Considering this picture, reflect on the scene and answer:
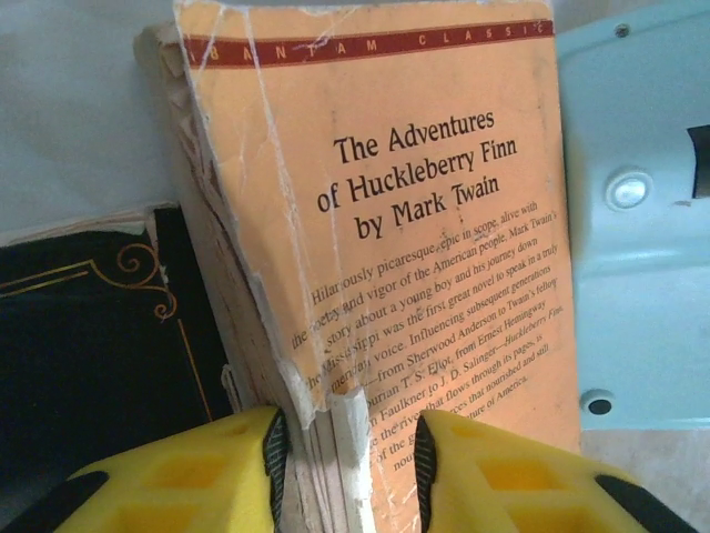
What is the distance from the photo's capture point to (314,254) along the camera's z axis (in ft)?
0.278

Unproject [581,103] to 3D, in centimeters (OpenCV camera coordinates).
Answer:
(6.9, -4.9, 12.7)

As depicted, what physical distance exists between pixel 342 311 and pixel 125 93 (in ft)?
0.206

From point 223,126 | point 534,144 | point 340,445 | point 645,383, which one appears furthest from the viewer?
point 645,383

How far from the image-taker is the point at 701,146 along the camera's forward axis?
11.8 cm

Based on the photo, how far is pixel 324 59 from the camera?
0.081m

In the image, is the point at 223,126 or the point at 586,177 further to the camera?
the point at 586,177

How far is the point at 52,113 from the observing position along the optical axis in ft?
0.272

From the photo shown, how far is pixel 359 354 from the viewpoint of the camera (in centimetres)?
9.7

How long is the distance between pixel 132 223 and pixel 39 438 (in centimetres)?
4.3

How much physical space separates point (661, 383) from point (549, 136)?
9.8cm

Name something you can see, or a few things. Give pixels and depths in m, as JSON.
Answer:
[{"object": "orange paperback", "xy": [445, 223], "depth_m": 0.105}]

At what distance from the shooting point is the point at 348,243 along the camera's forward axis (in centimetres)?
9.0

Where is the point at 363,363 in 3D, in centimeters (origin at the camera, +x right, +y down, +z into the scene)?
(0.3, 2.1, 9.7)

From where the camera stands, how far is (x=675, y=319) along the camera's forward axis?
14.2cm

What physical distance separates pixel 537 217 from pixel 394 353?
59mm

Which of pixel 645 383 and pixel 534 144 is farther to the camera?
pixel 645 383

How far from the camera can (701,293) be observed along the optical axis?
13.7 centimetres
